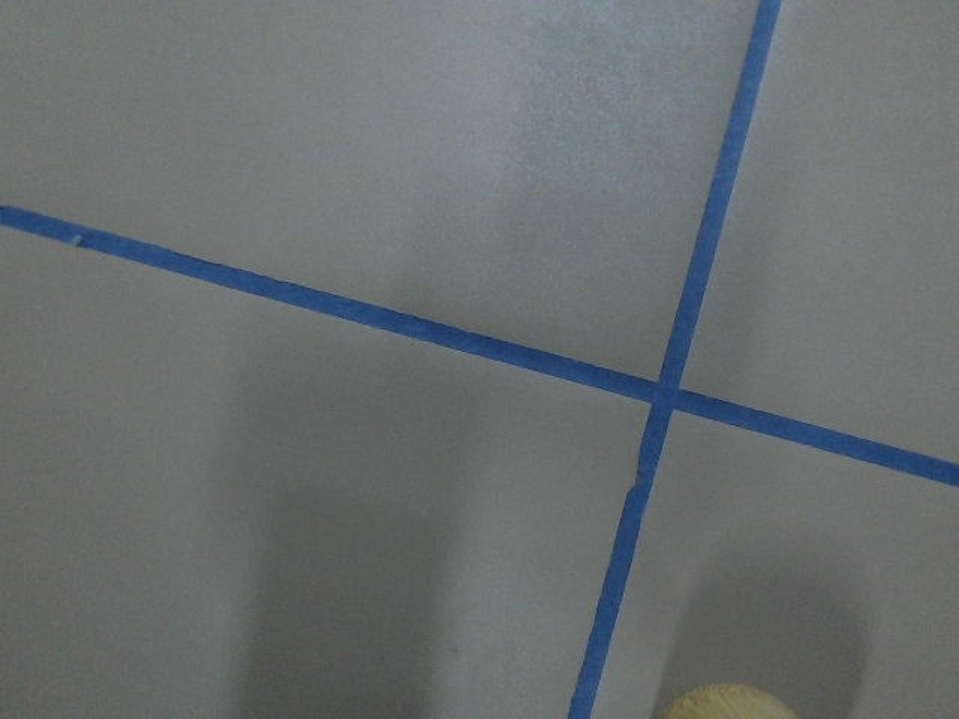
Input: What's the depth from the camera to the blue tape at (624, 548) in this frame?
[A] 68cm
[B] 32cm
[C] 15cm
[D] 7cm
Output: [B] 32cm
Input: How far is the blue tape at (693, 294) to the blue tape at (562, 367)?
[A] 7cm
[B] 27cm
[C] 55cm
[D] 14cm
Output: [A] 7cm
